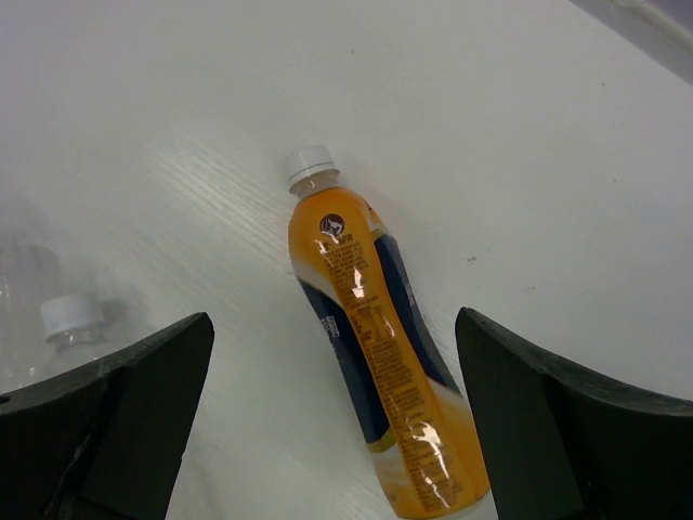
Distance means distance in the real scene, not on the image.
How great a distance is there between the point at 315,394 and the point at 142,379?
0.656 ft

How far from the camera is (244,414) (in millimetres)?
285

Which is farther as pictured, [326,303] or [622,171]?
[622,171]

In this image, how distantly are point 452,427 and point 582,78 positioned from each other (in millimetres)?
264

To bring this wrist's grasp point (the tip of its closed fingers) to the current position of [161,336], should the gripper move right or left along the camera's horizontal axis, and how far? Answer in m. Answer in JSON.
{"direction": "left", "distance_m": 0.046}

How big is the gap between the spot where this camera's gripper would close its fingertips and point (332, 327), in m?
0.090

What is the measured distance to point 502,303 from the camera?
294 mm

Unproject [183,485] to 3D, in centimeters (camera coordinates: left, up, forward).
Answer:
(11.0, -14.8, 28.1)

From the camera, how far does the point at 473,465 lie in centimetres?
22.6

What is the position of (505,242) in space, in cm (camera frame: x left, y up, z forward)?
(-10.9, 1.5, 29.8)

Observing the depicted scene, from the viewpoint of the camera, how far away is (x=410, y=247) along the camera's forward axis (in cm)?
29.7

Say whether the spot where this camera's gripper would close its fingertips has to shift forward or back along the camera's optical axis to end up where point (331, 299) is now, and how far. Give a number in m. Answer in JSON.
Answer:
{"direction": "forward", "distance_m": 0.086}

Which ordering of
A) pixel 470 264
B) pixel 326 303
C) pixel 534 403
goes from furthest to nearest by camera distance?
pixel 470 264 → pixel 326 303 → pixel 534 403

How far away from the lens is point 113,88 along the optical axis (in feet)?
1.003

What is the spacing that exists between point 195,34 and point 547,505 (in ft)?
1.140

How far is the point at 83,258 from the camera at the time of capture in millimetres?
294

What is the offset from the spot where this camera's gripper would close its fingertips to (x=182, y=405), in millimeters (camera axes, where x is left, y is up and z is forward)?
(42, -22, -27)

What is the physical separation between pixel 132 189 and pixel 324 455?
22.6 centimetres

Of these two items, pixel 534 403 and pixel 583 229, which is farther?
pixel 583 229

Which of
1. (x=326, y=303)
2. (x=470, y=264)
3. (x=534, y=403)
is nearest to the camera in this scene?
(x=534, y=403)

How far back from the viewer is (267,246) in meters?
0.296

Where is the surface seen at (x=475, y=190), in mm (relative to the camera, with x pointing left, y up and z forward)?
(-90, 51, 301)

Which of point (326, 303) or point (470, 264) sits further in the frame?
point (470, 264)

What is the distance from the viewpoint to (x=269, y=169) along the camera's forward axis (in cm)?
30.1

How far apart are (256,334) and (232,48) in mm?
207

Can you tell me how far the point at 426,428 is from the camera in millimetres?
225

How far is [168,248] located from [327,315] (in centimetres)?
13.3
